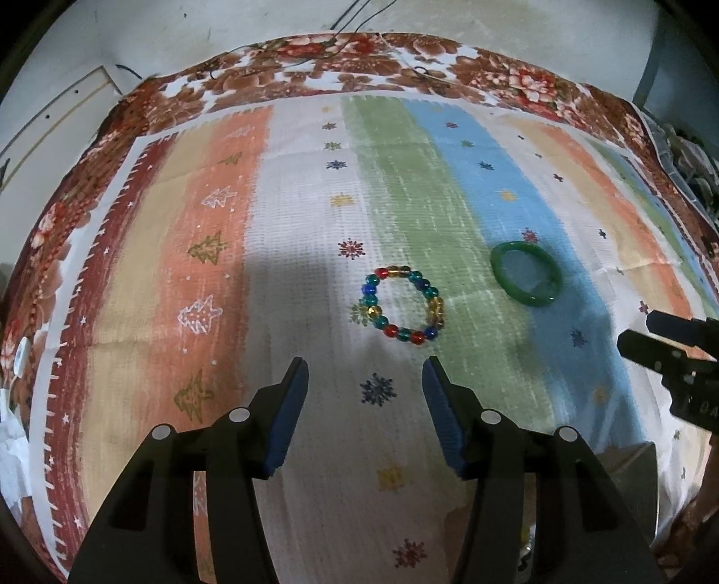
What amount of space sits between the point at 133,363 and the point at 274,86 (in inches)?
22.60

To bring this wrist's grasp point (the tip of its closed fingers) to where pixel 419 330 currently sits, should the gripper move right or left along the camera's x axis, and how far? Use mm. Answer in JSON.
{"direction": "right", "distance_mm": 40}

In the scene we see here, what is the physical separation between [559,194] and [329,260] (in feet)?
1.088

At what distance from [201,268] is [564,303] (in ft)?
1.112

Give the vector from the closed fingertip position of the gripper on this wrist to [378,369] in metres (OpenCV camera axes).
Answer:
(0.010, 0.014, 0.052)

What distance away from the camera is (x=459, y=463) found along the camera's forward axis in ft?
0.215

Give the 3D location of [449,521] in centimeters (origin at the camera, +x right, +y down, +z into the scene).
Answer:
(5.5, 14.5, 12.8)

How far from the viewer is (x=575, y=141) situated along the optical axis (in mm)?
431

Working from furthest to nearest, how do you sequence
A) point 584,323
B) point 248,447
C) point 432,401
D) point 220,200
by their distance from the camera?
point 220,200, point 584,323, point 432,401, point 248,447

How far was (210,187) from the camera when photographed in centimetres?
27.2

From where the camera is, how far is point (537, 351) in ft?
0.626

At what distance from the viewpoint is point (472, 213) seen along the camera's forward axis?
264 millimetres

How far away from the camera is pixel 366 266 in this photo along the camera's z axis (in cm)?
22.5

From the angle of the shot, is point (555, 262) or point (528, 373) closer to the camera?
point (528, 373)

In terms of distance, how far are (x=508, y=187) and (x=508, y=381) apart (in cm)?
24.1

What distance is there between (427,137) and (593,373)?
1.165ft

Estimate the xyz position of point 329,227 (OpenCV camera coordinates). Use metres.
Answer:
(-0.032, -0.062, 0.243)

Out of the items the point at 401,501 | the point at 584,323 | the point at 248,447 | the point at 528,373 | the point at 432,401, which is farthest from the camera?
the point at 584,323

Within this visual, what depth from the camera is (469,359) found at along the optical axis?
18.7 centimetres

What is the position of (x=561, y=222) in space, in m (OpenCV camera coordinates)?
(0.245, -0.092, 0.270)

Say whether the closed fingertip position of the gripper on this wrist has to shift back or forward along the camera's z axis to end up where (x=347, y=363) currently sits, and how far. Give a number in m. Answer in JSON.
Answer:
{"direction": "forward", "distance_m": 0.053}

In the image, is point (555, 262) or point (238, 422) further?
point (555, 262)

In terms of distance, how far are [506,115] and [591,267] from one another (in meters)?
0.412

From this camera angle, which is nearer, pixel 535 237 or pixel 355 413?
pixel 355 413

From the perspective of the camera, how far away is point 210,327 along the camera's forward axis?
0.190 m

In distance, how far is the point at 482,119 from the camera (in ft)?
1.318

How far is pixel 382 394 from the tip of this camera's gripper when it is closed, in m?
0.053
